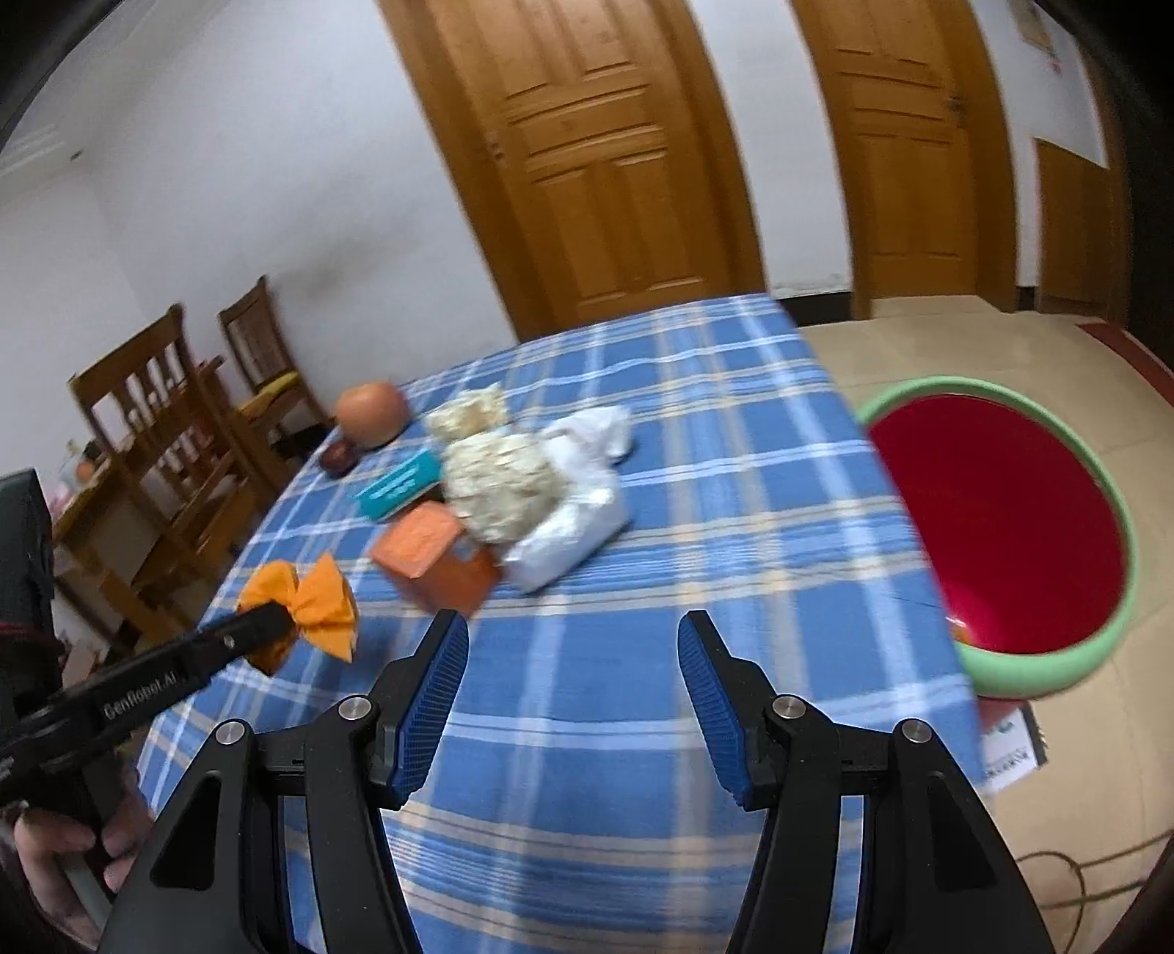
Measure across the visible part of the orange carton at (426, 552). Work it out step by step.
Actual span ≈ 6.3 cm
Edges: (397, 522), (479, 607)
Span in pixels = √((479 − 397)² + (607 − 522)²) = 118 px
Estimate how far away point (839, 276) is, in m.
1.338
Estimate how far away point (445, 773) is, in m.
0.164
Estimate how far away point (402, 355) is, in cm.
174.1
